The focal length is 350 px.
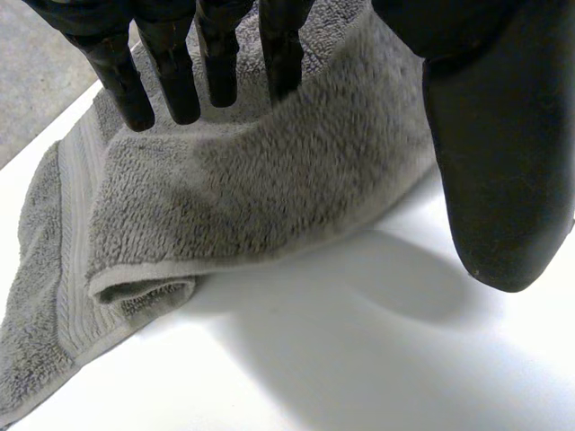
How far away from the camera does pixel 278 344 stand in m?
0.20

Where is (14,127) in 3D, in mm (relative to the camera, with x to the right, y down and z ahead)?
(-428, -142, 547)

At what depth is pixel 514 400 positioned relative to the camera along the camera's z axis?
14.8cm

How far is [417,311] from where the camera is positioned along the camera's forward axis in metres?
0.18

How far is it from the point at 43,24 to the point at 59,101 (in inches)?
4.43

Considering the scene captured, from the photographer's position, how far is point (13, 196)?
0.47m

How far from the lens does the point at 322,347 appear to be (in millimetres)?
191

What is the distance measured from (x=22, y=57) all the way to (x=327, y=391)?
2.114 feet

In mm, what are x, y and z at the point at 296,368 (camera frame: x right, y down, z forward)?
(5, 82, 191)

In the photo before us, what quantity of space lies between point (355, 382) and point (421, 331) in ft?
0.14

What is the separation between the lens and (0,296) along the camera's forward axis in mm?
344

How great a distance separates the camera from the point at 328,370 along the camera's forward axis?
0.597 feet

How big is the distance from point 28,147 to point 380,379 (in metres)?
0.63

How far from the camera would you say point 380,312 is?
189 millimetres

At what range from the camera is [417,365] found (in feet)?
0.55

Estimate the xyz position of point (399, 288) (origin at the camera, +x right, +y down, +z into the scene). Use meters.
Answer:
(0.060, 0.038, 0.191)
